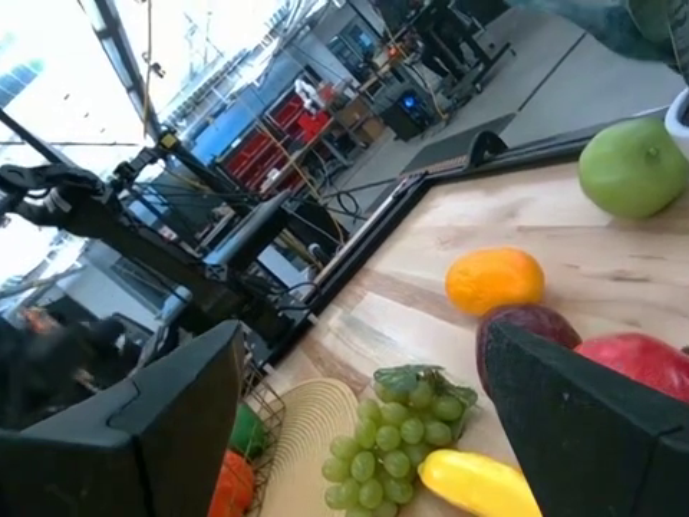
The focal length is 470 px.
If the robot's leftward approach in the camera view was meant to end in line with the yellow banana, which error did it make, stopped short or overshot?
Overshot
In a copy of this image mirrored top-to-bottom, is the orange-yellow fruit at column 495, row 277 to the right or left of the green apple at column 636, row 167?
Left
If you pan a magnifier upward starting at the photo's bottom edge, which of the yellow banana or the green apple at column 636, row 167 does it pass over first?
The yellow banana
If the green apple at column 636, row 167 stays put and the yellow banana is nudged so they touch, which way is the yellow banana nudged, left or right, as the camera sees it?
Right
